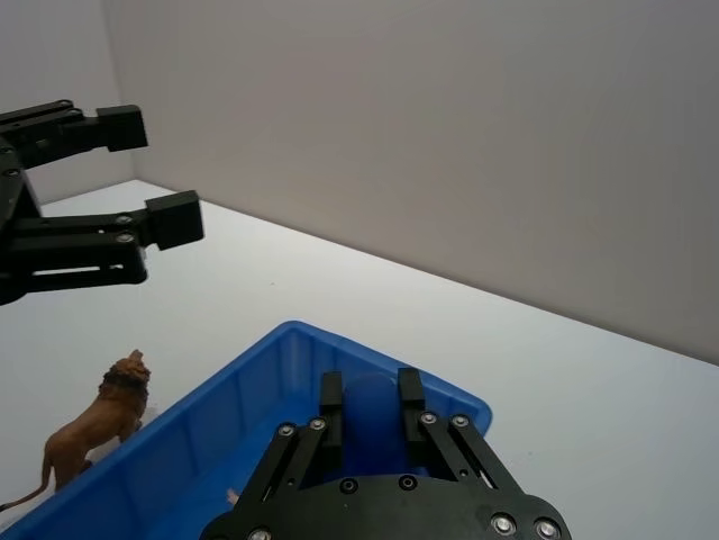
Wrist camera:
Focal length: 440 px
Point (580, 91) is how far from the camera? No need to be exact. Reply in plain English. Maybe 424 mm.
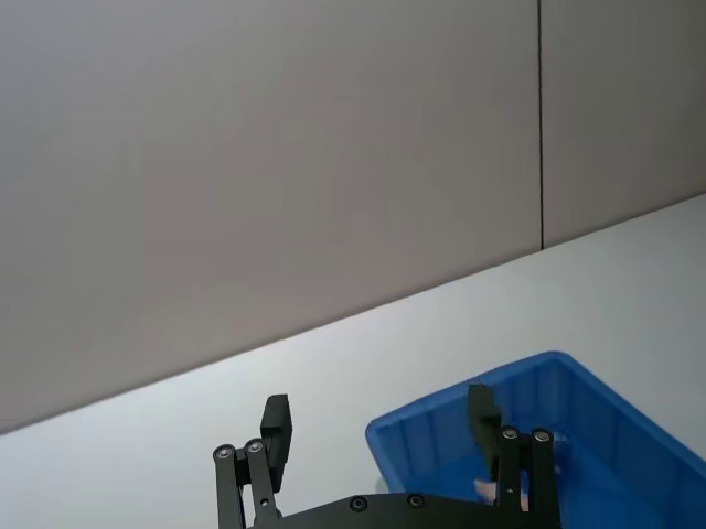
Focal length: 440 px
Point (675, 74) is how far from the camera? No need to be exact. Reply in plain English. Maybe 626 mm.
